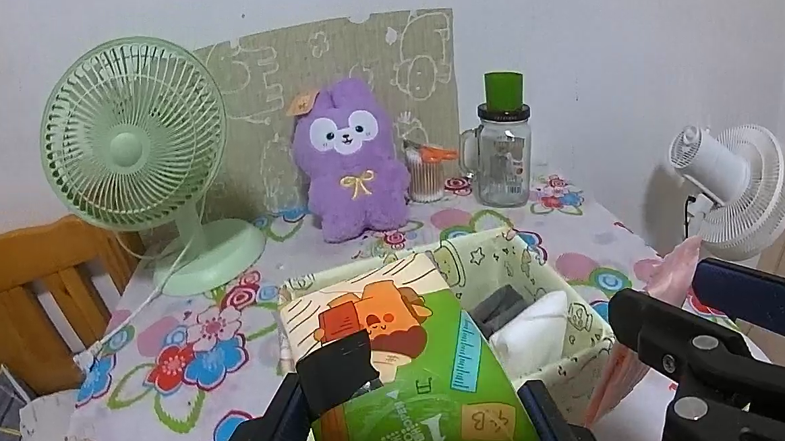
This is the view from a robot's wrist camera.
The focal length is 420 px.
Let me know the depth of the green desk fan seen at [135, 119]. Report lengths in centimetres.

About 31.3cm.

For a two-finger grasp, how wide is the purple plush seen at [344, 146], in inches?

4.8in, roughly.

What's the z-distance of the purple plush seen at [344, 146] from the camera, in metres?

Roughly 0.509m.

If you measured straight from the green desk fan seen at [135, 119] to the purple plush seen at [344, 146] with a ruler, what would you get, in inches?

I'd say 10.5in.

